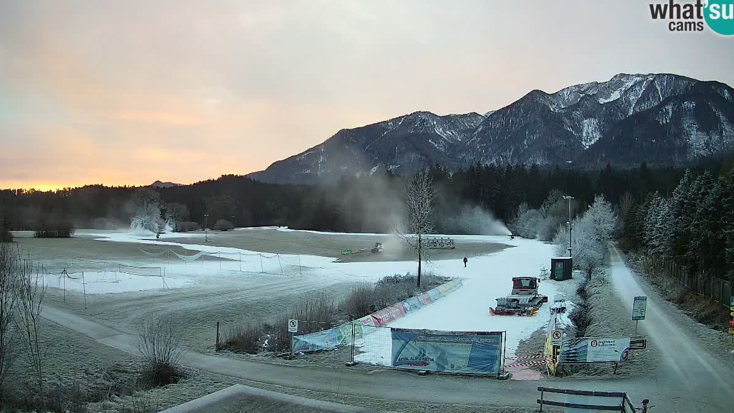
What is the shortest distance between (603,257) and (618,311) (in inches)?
1232

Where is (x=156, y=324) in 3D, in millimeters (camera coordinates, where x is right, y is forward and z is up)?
(-11602, 25830, -6487)

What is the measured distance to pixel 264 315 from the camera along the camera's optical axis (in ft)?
95.8

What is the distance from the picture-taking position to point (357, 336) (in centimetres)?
2336

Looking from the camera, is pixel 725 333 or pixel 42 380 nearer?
pixel 42 380

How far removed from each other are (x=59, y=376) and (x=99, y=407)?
4.70 metres

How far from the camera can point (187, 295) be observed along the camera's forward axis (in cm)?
3537

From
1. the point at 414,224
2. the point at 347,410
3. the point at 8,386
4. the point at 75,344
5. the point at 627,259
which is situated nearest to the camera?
the point at 347,410

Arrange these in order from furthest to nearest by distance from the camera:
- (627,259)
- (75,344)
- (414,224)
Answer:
(627,259), (414,224), (75,344)

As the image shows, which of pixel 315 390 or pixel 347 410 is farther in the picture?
pixel 315 390

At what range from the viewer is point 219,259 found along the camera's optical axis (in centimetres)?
6158

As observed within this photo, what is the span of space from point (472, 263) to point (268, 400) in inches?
1921

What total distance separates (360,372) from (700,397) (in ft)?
34.8

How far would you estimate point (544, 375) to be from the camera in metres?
17.2

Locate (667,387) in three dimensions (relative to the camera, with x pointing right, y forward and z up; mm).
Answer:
(9423, 14972, -5676)

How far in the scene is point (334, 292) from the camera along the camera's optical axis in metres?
38.3

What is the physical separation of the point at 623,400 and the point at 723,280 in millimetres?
21249

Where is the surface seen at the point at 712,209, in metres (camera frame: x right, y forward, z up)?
(22.50, 31.02, -0.23)

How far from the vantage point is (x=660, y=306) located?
30444mm

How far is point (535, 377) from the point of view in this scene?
16978 mm

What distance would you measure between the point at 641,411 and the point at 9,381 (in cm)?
1887

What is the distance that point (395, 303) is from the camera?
1228 inches
